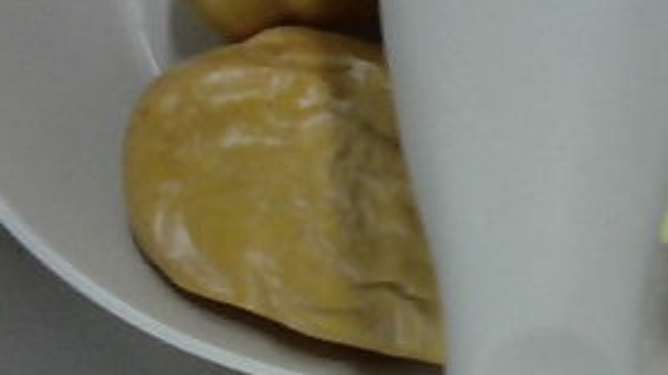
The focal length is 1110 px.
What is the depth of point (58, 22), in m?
0.230
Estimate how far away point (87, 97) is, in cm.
23.2
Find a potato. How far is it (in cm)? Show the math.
Pixel: (263, 164)
Opposite edges: (234, 45), (301, 331)
Size in pixels = √((301 − 234)² + (331 − 45)²) = 294 px
Physical size ≈ 5.1 cm
Distance from the camera = focal length × physical size ÷ size in pixels = 1110 × 5.1 ÷ 294 = 19.3 cm
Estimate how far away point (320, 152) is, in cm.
18.4
